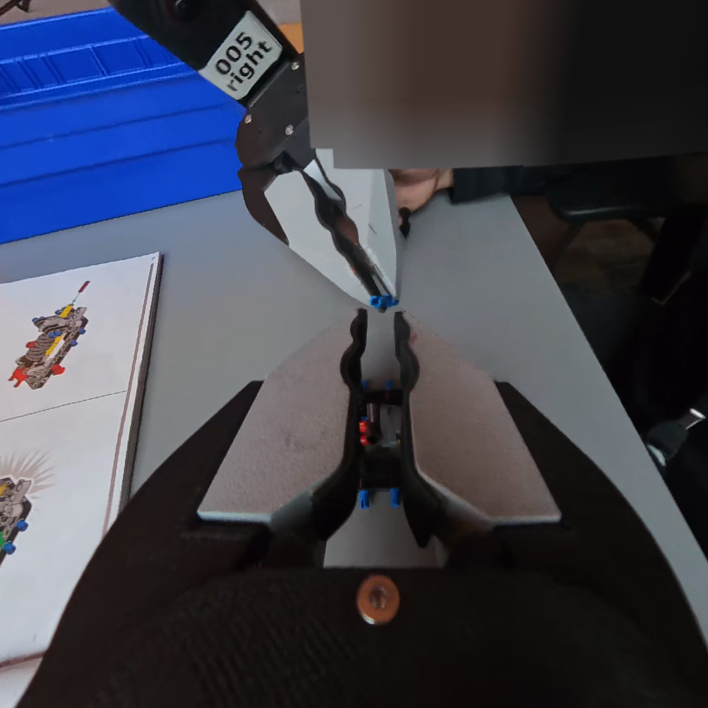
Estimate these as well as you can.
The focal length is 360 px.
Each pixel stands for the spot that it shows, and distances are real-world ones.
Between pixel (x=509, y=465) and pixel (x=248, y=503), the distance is 5.1 cm.
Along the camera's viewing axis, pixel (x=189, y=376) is 24.9 cm out.
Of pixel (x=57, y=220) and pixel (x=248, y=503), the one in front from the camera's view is pixel (x=248, y=503).
